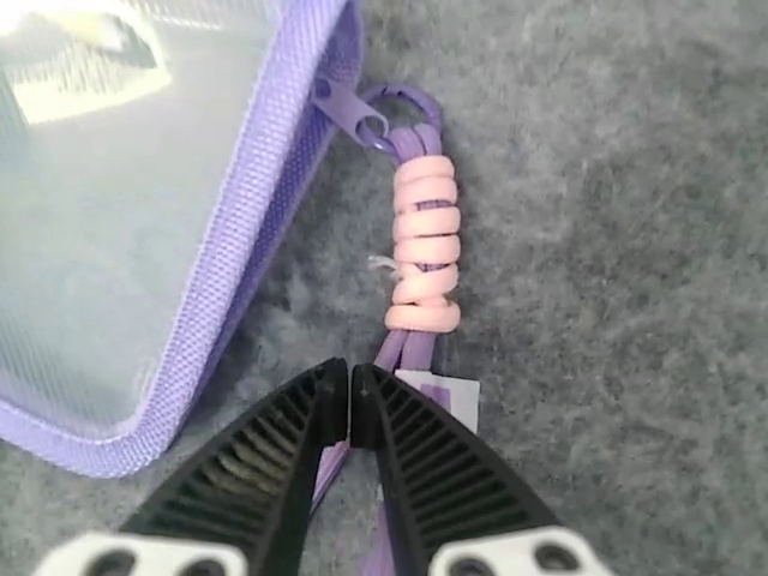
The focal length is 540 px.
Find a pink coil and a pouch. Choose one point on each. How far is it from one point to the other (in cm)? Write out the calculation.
Pink coil: pixel (425, 237), depth ≈ 13.2 cm
Pouch: pixel (163, 135), depth ≈ 14.5 cm
Difference across the image ≈ 7.5 cm
Depth difference = 14.5 − 13.2 = 1.3 cm
Straight-line distance = √(difference across the image² + depth difference²) = √(7.5² + 1.3²) = 7.6 cm
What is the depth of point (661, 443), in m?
0.129
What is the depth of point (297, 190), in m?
0.139
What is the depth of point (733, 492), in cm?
12.6
